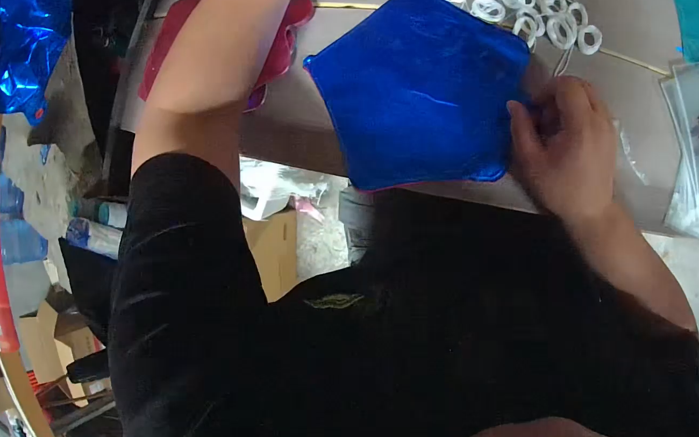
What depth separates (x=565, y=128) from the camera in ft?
0.734

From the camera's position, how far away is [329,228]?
1.221 metres

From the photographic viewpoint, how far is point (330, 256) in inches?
48.44

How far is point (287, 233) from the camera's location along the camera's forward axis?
1116 mm

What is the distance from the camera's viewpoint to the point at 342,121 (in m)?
0.349

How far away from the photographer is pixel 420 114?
32.6 centimetres

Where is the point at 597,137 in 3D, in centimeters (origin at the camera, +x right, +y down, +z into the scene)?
(19.9, -5.9, 20.5)

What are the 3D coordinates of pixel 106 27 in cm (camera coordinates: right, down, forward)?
(-105.4, -72.8, 92.7)

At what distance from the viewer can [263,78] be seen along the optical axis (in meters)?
0.367

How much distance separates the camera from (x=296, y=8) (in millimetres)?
341

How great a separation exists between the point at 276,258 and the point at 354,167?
747mm

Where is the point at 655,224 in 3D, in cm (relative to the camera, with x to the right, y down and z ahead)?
(35.9, 2.5, 26.8)

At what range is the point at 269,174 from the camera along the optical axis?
0.726 metres
